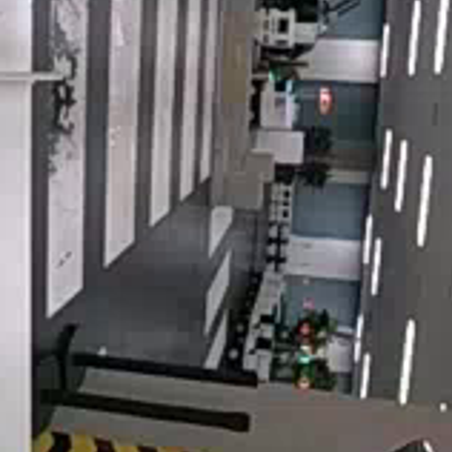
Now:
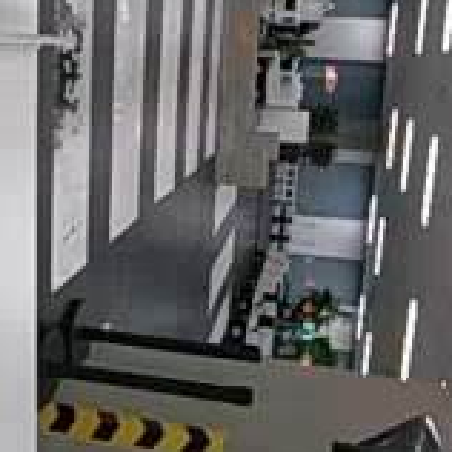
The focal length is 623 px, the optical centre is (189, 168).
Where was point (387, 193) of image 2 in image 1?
[382, 213]
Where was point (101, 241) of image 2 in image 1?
[97, 265]
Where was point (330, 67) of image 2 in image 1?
[324, 88]
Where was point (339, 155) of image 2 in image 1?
[333, 176]
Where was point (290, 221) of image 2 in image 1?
[286, 242]
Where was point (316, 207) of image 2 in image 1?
[312, 227]
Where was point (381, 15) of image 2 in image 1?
[374, 37]
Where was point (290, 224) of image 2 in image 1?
[286, 245]
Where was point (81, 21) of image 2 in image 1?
[76, 47]
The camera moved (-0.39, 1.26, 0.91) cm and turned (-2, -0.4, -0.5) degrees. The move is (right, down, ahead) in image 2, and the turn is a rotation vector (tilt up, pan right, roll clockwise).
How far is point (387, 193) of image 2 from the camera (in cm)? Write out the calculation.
Same point in image 1: (382, 213)
Lens distortion: small
Corrected for the turn = (382, 213) rotated by (2, 0.4, 0.5) degrees = (386, 193)
Disparity in x = 386 - 387 = -1 px, too small to triangulate
Depth by eye ≈ 1120.9 cm
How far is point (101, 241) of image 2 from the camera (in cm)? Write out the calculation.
Same point in image 1: (97, 265)
Lens distortion: small
Corrected for the turn = (97, 265) rotated by (2, 0.4, 0.5) degrees = (101, 242)
Disparity in y = 242 - 241 = 1 px, too small to triangulate
Depth by eye ≈ 324.3 cm
